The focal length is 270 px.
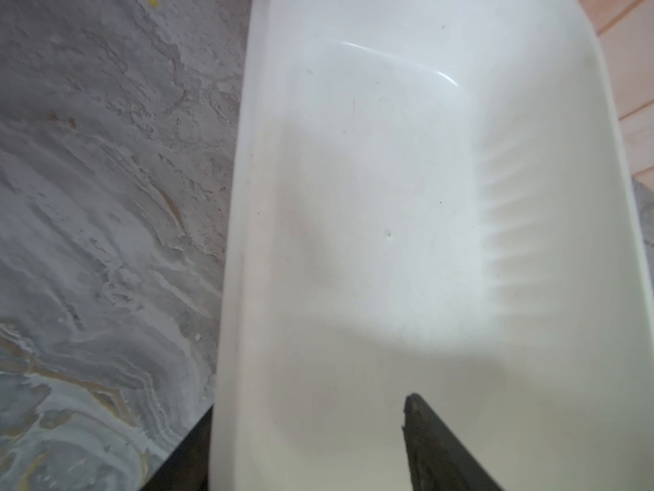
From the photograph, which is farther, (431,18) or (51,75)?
(431,18)

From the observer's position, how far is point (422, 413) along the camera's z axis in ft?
0.27

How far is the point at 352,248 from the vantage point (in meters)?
0.15

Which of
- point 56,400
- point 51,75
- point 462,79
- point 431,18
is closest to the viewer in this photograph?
point 56,400

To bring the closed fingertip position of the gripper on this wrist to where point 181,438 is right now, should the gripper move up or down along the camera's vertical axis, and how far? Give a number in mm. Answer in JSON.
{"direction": "down", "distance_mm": 23}

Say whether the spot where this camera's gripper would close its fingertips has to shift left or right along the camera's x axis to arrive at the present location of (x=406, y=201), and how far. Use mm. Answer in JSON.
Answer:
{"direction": "right", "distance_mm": 49}

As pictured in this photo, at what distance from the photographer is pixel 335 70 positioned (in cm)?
16.5

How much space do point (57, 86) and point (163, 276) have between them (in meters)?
0.10

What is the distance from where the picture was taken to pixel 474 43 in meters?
0.16

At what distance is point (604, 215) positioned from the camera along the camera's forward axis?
4.94 inches

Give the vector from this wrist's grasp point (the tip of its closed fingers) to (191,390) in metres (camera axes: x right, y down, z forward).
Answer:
(-0.056, 0.007, 0.022)

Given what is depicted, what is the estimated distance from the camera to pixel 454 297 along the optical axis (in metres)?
0.16

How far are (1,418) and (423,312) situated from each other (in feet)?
0.61

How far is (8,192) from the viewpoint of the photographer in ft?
0.36

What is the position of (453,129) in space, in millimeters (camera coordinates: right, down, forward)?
(82, -71, 183)

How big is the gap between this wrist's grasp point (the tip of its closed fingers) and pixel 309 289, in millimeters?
54

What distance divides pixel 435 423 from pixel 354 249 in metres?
0.09

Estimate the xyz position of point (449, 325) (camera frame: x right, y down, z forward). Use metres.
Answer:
(0.069, 0.043, 0.158)

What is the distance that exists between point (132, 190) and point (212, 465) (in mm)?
112

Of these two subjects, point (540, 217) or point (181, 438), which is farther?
point (540, 217)

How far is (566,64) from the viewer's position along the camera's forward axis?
5.62 inches

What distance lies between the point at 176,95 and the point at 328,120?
0.264ft

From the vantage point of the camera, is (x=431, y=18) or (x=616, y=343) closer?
(x=616, y=343)

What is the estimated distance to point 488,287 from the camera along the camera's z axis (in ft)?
0.55

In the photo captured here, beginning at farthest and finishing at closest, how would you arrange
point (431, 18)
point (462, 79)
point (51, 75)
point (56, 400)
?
point (462, 79), point (431, 18), point (51, 75), point (56, 400)

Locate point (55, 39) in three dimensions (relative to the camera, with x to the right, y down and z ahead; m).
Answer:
(-0.129, -0.092, 0.127)

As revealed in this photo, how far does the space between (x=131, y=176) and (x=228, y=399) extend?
0.11 metres
